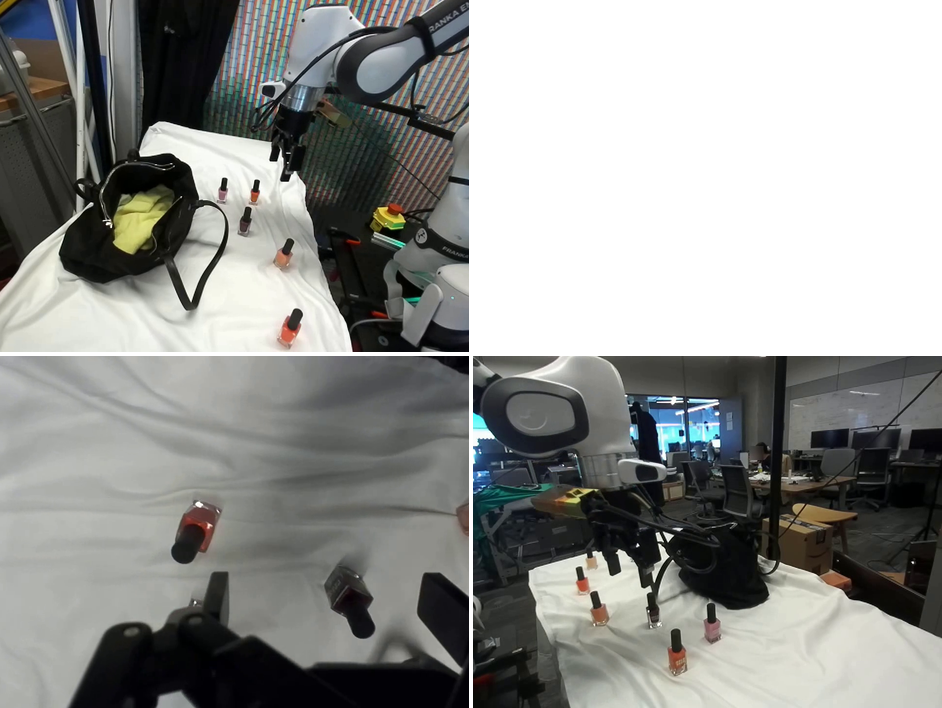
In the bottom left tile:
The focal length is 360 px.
> What's the camera's distance to the orange bottle at column 200, row 523 in mm? Number only.
286
> What's the camera's distance to the dark bottle at column 349, row 594 in mm? Number only.
289
> What's the camera's distance to the point at column 50, row 676 in mm? Number only.
397
> What's the camera's distance to the point at column 429, row 461 in mm? Number only.
287
> What's the camera's distance to the point at column 452, row 509 in mm? Number only.
297
> What's the camera's distance to the point at column 206, row 649 in mm? Number only.
101
